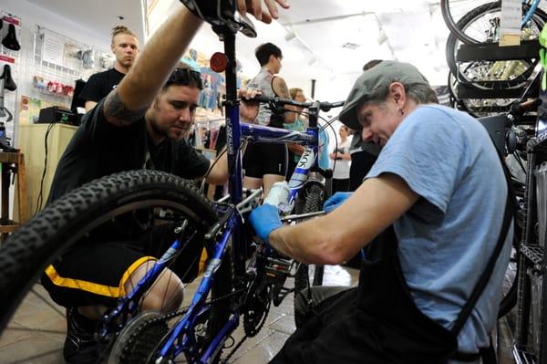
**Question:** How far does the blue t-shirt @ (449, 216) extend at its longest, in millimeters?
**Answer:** 591 mm

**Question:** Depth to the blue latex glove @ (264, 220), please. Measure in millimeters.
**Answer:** 1364 mm

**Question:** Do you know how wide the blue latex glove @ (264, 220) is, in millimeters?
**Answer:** 104 mm

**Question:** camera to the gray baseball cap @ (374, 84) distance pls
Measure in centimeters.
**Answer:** 127.3 cm

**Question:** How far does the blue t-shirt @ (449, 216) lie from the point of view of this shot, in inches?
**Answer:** 41.5 in

